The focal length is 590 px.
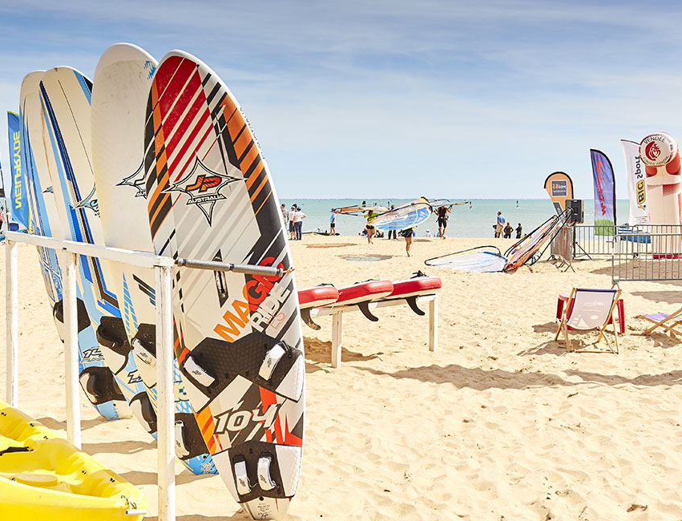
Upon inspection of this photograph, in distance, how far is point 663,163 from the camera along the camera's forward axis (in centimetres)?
1704

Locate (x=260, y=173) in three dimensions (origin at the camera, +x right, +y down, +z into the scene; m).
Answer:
(-0.48, -0.52, 3.45)

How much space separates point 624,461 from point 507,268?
11.7 m

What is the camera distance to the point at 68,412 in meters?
4.04

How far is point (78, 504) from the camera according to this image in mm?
2855

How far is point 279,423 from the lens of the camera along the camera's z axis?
361cm

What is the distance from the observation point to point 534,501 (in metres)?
4.01

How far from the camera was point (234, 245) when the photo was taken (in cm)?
358

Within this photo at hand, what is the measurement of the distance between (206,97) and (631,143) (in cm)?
2208

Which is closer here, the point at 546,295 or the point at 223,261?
the point at 223,261

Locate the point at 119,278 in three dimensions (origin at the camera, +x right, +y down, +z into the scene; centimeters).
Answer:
(-163, 13, 430)

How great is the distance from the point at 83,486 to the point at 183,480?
3.89 feet

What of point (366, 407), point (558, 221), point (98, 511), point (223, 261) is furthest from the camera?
point (558, 221)

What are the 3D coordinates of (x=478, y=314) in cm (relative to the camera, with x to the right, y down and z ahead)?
(236, 92, 1020)

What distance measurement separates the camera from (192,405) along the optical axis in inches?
150

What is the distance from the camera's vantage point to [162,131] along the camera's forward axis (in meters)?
3.68

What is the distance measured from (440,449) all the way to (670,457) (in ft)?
5.68

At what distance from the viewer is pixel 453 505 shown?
3986 millimetres

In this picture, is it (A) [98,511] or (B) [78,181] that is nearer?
(A) [98,511]

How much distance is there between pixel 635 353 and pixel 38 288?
37.5 feet

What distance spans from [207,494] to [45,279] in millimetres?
3081

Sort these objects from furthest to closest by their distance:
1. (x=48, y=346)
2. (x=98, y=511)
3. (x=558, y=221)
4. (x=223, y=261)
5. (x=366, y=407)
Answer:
(x=558, y=221) → (x=48, y=346) → (x=366, y=407) → (x=223, y=261) → (x=98, y=511)

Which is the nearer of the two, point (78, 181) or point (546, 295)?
point (78, 181)
